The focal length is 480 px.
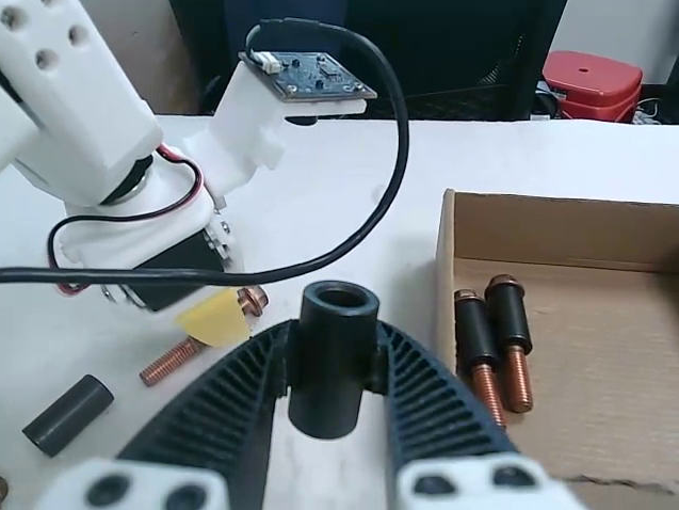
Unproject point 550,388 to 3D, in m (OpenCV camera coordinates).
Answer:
(0.108, 0.068, 0.244)

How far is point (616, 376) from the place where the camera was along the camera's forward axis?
0.813 feet

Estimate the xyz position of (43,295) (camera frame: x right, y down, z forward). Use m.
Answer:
(-0.186, 0.025, 0.306)

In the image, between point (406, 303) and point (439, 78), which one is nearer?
point (406, 303)

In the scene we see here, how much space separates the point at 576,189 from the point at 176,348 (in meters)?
0.326

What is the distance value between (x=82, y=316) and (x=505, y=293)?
0.818 feet

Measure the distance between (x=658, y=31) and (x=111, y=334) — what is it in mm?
2380

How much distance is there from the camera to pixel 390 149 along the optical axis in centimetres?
43.9

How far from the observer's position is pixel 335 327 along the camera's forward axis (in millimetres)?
122

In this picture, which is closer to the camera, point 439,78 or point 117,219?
point 117,219

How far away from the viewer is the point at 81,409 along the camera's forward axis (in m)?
0.225

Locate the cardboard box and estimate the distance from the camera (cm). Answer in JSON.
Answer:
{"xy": [595, 228], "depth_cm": 28.6}

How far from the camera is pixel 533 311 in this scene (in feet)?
0.931

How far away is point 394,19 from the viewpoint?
2.028 feet

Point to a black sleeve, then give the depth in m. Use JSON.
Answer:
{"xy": [334, 368], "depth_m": 0.126}

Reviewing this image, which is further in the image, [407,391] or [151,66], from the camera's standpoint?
[151,66]

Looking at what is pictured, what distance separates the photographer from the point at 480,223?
296 millimetres

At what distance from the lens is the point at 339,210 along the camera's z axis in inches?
14.33

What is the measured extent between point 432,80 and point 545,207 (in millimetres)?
490
